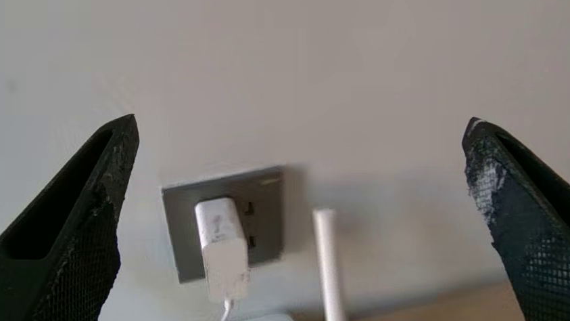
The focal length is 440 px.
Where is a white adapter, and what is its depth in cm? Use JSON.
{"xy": [220, 236], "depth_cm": 29.6}
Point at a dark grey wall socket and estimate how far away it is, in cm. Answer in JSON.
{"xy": [253, 187], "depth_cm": 32.3}
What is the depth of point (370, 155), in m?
0.336
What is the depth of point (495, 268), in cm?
44.8
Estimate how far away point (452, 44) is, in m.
0.308
